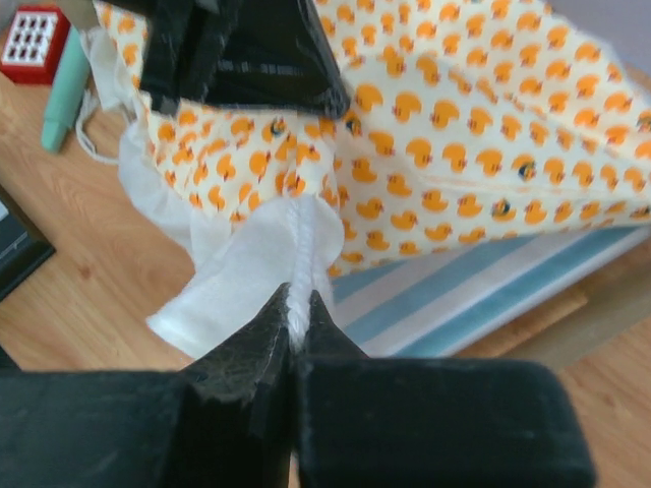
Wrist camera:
Query: Say whether the spot at (113, 167) is located less than 0.27 m from the camera that shot this.
Result: nope
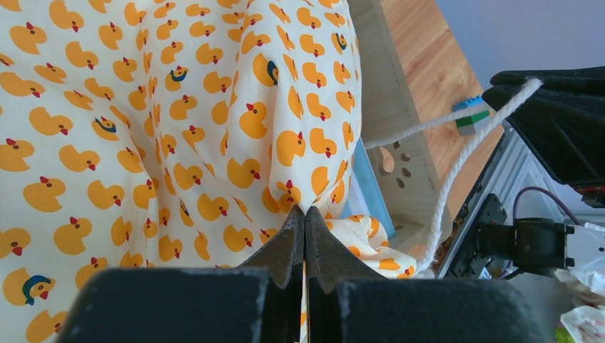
Query: Say whether the spot at (485, 179) is located less than 0.32 m from the camera that shot this.
Result: nope
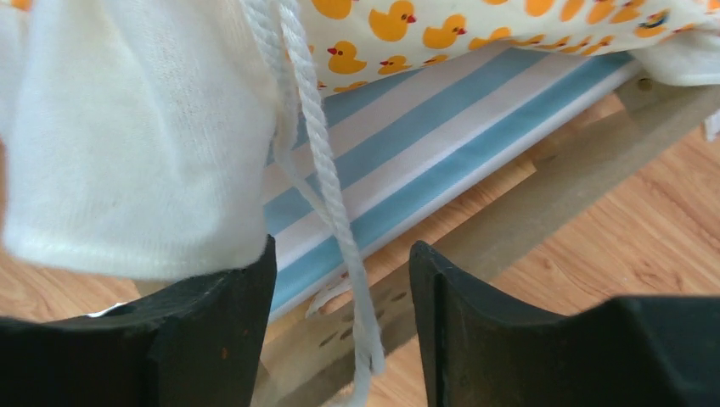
Query: Say whether the spot at (111, 51) is located less than 0.2 m from the camera that shot this.
Result: yep
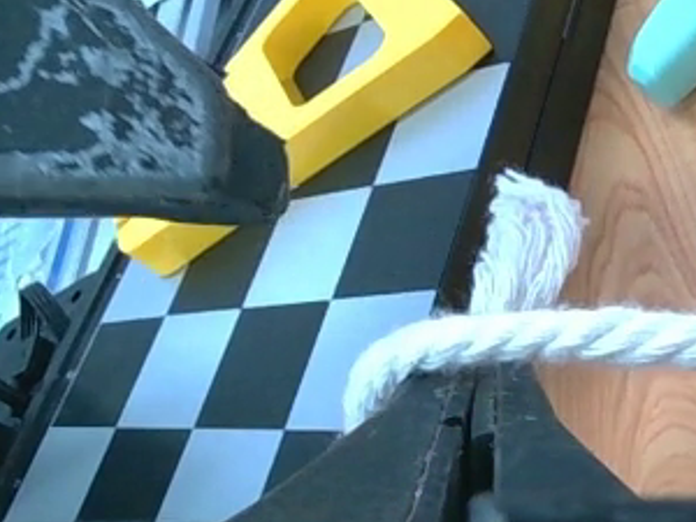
Query: Say whether the spot at (650, 272) is located less than 0.4 m from the camera that shot this.
Result: yep
